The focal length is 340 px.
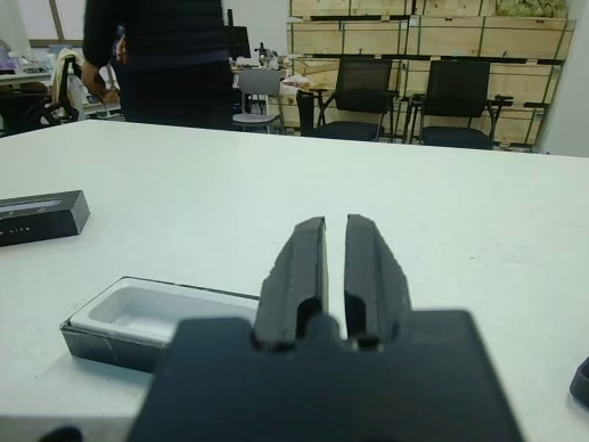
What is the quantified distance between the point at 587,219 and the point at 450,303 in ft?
0.78

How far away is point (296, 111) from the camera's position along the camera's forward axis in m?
2.53

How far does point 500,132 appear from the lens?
7.077 ft

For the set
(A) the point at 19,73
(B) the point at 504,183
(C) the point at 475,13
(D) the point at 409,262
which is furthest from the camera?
(A) the point at 19,73

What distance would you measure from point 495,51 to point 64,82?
2.65 m

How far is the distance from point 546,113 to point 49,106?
3.10m

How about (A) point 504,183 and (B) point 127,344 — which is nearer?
(B) point 127,344

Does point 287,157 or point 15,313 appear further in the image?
point 287,157

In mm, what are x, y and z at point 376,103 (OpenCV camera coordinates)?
(564, -811, 2316)

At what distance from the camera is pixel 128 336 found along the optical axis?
17.6cm

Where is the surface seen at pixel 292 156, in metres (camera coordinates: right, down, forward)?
(-0.003, -0.105, 0.562)

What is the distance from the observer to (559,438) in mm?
132

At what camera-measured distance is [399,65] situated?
93.11 inches

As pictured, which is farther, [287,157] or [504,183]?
[287,157]

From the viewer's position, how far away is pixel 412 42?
7.454ft

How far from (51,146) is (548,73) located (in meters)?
2.48

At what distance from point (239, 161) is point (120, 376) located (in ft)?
1.30

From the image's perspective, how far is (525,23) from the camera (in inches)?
76.02

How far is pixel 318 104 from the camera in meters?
2.42

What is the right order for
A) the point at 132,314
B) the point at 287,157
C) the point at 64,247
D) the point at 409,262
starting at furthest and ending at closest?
1. the point at 287,157
2. the point at 64,247
3. the point at 409,262
4. the point at 132,314

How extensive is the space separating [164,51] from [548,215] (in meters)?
1.03

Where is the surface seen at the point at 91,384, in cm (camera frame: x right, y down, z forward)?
(-10.1, 8.2, 17.7)

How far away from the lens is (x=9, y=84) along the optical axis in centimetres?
251.2
